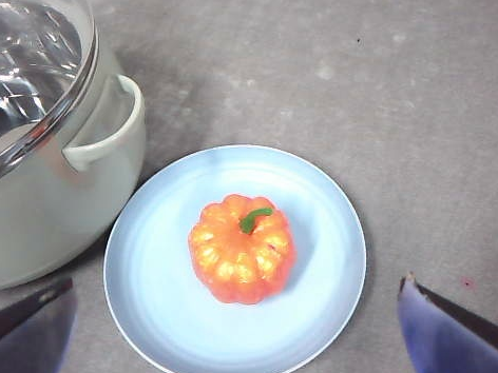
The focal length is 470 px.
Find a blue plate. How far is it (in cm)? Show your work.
Pixel: (205, 341)
Endpoints: (104, 265), (364, 265)
Size in pixels = 364 - 104 = 260 px
True size: about 19.5 cm
Distance from the camera = focal length * true size / size in pixels = 470 * 19.5 / 260 = 35.2 cm
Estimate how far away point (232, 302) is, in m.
0.34
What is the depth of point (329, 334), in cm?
32.5
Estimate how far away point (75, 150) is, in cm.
30.5
